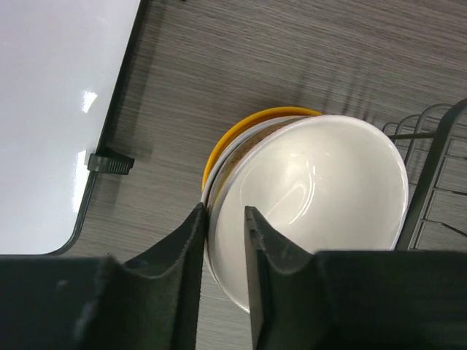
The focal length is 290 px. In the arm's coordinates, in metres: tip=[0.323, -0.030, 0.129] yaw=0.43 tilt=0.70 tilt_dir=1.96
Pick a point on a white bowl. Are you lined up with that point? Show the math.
White bowl: pixel (325, 178)
Going straight down, the gripper lands at: (227, 211)
Offset right in the image ~ 0.062 m
Offset up in the image ~ 0.012 m
Image right, in the arm's axes = (cos(yaw), sin(yaw)) = (cos(0.43), sin(0.43)) = (0.909, 0.417)
Image up, in the arm's axes = (-sin(yaw), cos(yaw)) = (-0.417, 0.909)
Move = offset right * image right + offset up * image up = 0.062 * (0.909, 0.417) + 0.012 * (-0.417, 0.909) = (0.051, 0.037) m
Target = tip + move = (0.323, -0.030) + (0.051, 0.037) = (0.374, 0.007) m
Distance to move = sqrt(0.051**2 + 0.037**2) = 0.063 m
Lined up (within 0.02 m)? 0.063 >= 0.02, so no
